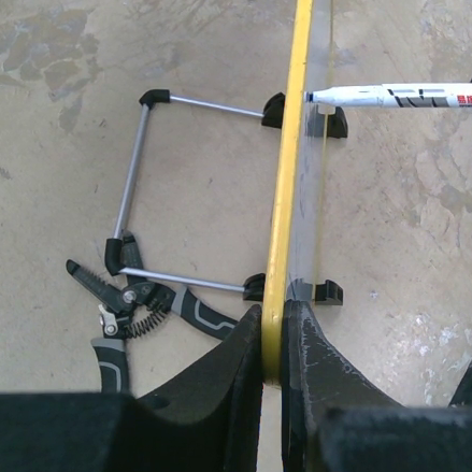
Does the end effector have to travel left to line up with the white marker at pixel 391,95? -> No.
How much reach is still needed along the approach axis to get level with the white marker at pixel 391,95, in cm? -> Roughly 9 centimetres.
